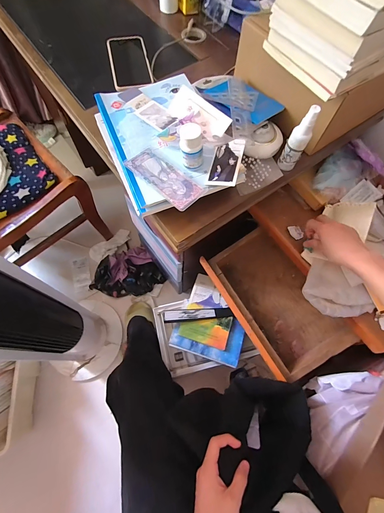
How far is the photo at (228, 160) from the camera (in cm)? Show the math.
Endpoints: (233, 139), (221, 186)
Actual size ≈ 7.5 cm
Size in the image = √((233 − 221)² + (186 − 139)²) = 49 px
Focal length ≈ 260 px
Distance = focal length × actual size / size in the image = 260 × 7.5 / 49 = 39.8 cm
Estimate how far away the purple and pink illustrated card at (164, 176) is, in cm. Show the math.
Endpoints: (135, 156), (195, 202)
Actual size ≈ 11.8 cm
Size in the image = √((195 − 135)² + (202 − 156)²) = 76 px
Distance = focal length × actual size / size in the image = 260 × 11.8 / 76 = 40.4 cm
